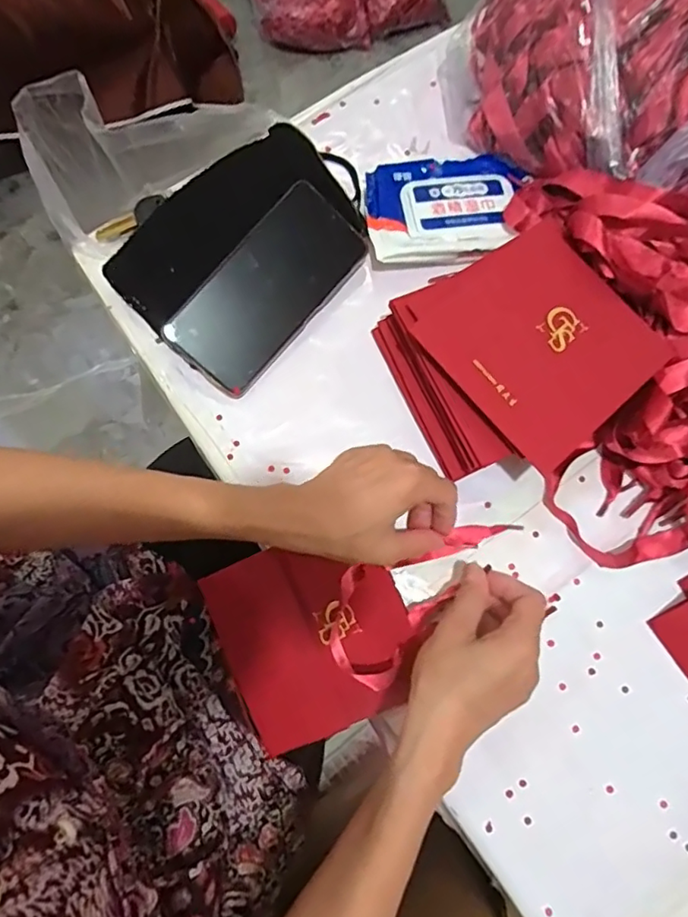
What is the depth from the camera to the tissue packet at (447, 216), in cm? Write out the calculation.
Opposite edges: (364, 197), (530, 177)
True size across the line of sight ≈ 14.2 cm
Apparent size = sqrt((530 - 364)^2 + (197 - 177)^2) = 167 px
Focal length ≈ 560 px
Distance from the camera = focal length * true size / apparent size = 560 * 14.2 / 167 = 47.6 cm
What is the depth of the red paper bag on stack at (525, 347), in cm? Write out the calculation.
Opposite edges: (436, 284), (588, 442)
True size across the line of sight ≈ 16.0 cm
Apparent size = sqrt((588 - 436)^2 + (442 - 284)^2) = 219 px
Distance from the camera = focal length * true size / apparent size = 560 * 16.0 / 219 = 40.9 cm
